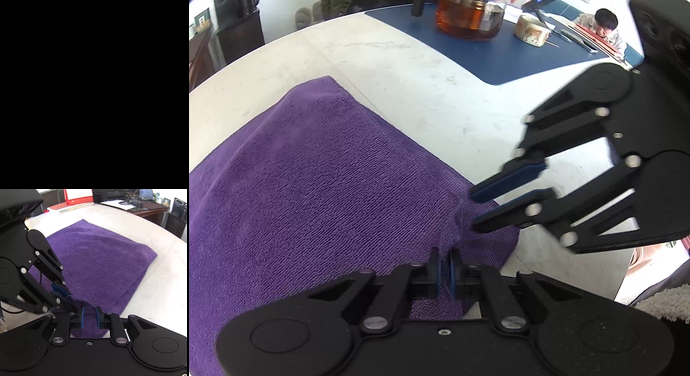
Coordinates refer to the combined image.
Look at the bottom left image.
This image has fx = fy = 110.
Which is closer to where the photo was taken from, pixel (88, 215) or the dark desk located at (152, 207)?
pixel (88, 215)

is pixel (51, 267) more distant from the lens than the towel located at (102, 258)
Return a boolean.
false

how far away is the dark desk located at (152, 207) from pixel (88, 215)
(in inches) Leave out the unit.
32.1

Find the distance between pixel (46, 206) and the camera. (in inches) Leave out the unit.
22.0

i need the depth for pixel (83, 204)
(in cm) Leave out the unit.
55.7

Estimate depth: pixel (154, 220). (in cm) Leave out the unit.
114.6

